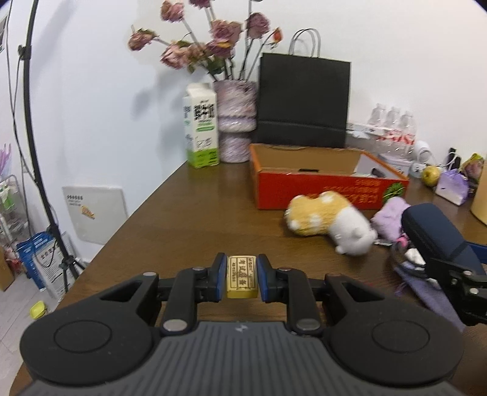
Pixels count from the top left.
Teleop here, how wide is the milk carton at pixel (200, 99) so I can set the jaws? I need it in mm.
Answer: approx. 90 millimeters
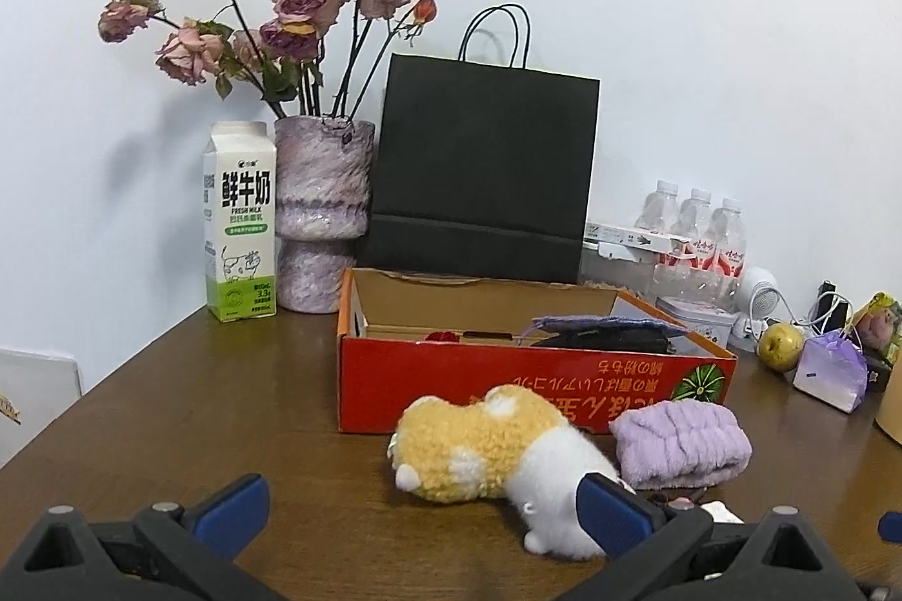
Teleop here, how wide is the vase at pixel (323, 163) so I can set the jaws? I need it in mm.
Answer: approx. 110 millimeters
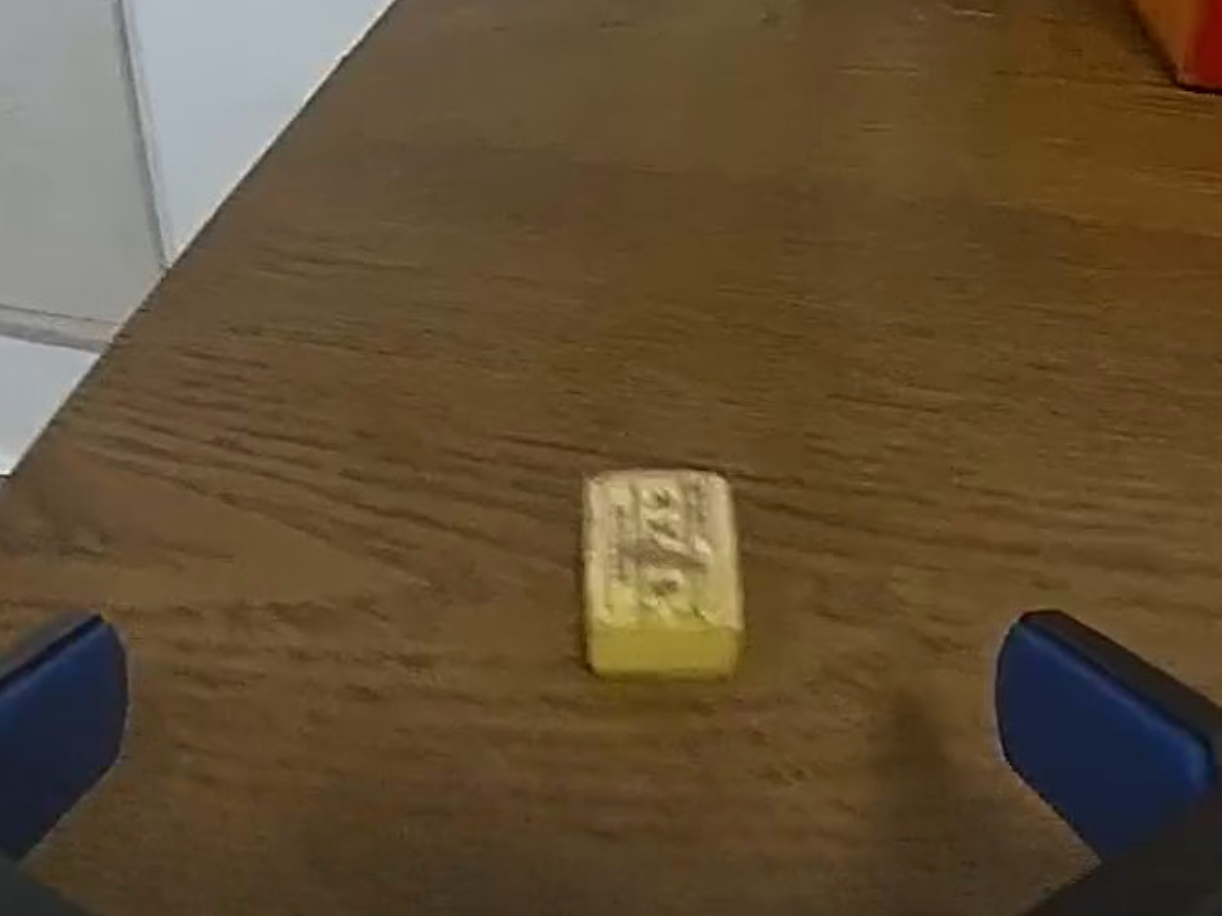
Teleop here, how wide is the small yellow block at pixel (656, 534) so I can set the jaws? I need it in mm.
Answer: approx. 22 millimeters
